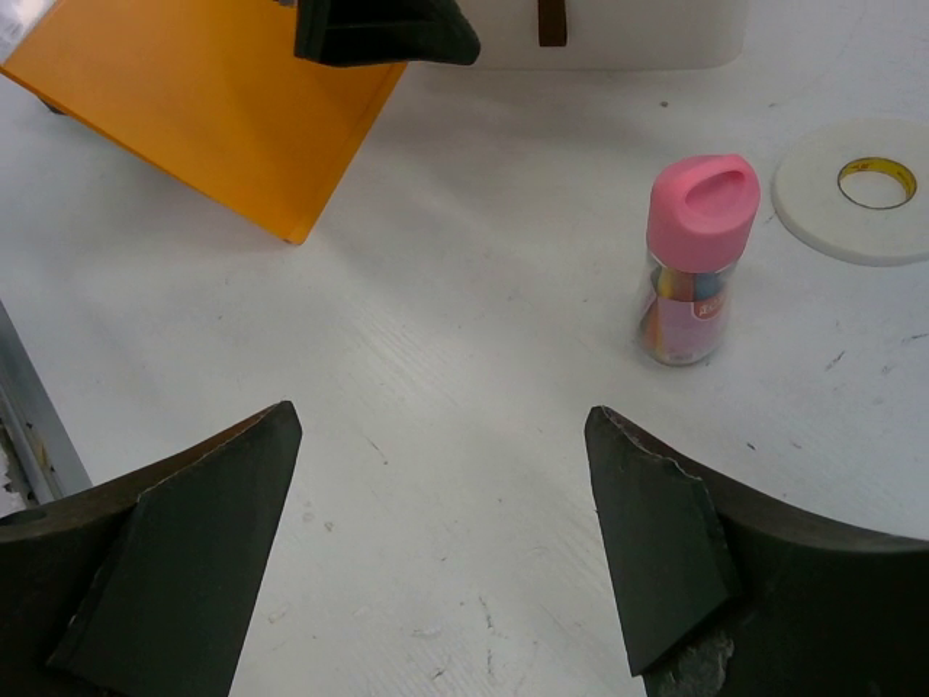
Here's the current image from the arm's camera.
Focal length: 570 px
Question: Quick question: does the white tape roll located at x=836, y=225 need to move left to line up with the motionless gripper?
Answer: Yes.

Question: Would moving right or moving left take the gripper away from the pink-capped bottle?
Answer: left

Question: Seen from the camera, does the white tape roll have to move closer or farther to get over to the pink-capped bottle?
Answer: closer

